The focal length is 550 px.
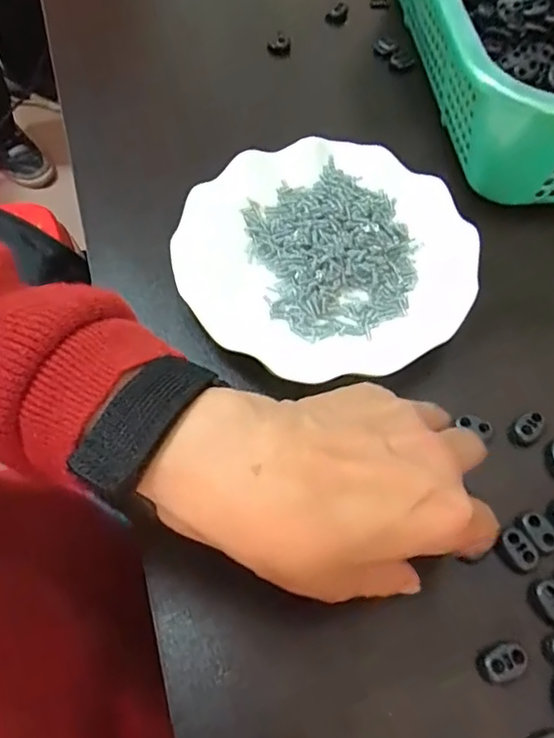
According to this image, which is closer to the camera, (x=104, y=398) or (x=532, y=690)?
(x=104, y=398)

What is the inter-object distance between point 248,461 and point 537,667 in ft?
0.590

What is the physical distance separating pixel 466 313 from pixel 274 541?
0.196 meters

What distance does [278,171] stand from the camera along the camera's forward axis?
0.377 metres

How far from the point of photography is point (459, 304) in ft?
1.047

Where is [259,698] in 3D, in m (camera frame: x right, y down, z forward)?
(-0.008, 0.144, 0.241)

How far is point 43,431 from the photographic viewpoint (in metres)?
0.180

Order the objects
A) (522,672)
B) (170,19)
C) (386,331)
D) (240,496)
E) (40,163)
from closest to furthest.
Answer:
(240,496)
(522,672)
(386,331)
(170,19)
(40,163)

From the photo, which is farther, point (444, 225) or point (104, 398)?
point (444, 225)

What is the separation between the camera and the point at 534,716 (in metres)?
0.241

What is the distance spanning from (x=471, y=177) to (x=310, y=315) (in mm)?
161

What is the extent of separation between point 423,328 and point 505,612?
0.502 feet

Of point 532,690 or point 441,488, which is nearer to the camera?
point 441,488

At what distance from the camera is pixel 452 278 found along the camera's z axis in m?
0.332

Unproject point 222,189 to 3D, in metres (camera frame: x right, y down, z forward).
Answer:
(-0.036, -0.119, 0.367)

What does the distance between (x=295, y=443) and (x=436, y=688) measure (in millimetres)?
146

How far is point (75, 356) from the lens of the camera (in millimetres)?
185

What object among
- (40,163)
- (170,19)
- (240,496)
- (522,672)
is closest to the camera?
(240,496)

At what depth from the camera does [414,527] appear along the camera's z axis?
0.605 feet

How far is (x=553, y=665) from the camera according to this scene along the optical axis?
25.0cm

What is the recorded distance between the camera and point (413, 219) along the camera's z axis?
36.3 centimetres

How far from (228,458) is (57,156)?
1797mm

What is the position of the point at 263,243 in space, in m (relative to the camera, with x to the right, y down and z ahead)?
(-0.009, -0.082, 0.358)
